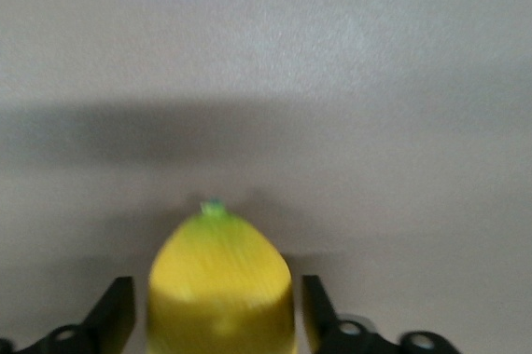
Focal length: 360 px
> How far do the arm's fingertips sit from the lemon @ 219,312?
Approx. 1.6in
